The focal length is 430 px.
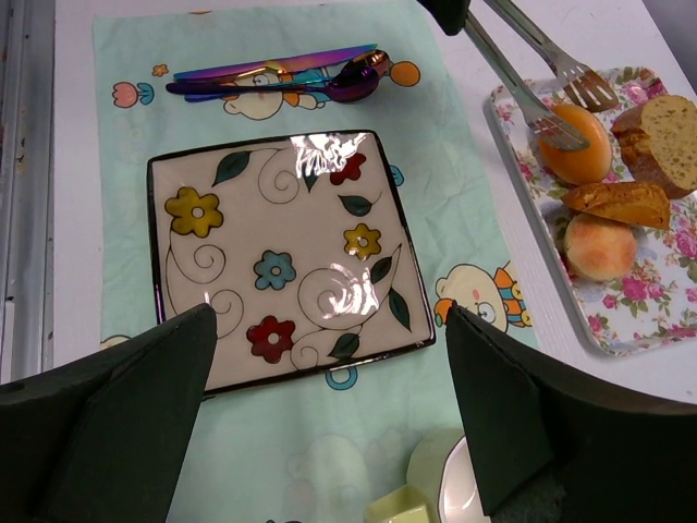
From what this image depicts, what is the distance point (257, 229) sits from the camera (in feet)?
1.211

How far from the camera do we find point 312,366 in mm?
325

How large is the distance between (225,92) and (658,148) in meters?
0.440

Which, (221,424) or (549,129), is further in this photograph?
(549,129)

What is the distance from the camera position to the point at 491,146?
43.8 centimetres

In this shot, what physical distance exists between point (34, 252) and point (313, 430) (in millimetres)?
276

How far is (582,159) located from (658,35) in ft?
0.913

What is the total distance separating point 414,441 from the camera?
1.092 feet

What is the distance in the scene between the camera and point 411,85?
17.82 inches

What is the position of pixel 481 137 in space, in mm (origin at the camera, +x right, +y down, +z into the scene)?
(138, -135, 441)

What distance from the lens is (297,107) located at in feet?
1.400

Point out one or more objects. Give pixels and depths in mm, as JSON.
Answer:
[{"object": "pale green cup", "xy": [457, 479], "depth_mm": 229}, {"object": "bread slice", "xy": [664, 131], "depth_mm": 434}, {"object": "round roll", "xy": [599, 245], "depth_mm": 369}]

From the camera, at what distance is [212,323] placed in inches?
5.78

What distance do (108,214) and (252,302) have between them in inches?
6.00

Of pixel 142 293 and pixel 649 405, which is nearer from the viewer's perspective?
pixel 649 405

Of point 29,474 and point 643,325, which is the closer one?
point 29,474

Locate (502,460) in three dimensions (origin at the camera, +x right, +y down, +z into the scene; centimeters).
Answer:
(3.5, 4.3, 9.6)

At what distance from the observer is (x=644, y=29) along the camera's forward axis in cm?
52.7
